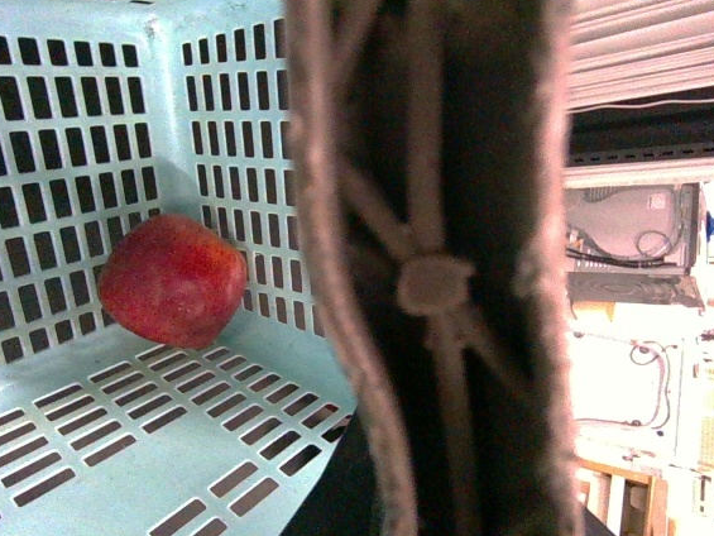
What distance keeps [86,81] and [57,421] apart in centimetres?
18.5

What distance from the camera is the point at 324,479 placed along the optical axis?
7.2cm

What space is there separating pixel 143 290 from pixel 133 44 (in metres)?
0.145

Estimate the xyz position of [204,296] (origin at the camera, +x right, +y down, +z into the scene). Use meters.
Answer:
(-0.085, 0.016, 0.283)

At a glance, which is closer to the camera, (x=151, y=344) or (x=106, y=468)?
(x=106, y=468)

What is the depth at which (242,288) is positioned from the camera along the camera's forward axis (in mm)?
308

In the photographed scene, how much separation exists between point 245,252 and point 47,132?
0.124 meters

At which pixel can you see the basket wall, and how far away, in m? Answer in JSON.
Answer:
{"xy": [39, 140], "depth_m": 0.269}

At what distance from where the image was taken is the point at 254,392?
29.6 cm

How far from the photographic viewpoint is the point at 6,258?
0.270 metres

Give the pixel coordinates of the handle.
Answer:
(431, 293)

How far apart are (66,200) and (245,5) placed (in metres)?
0.147

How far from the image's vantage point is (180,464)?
0.808 feet

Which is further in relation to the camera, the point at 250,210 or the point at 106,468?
the point at 250,210

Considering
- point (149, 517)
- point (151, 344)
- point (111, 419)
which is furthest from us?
point (151, 344)

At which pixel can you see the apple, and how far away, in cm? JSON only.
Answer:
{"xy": [172, 280], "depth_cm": 27.4}

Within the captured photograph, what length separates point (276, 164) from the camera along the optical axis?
11.17 inches

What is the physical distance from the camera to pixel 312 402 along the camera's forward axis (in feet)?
0.948

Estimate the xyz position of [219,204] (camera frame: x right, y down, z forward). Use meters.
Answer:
(-0.086, -0.040, 0.316)

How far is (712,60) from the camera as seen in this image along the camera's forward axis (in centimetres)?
59.6
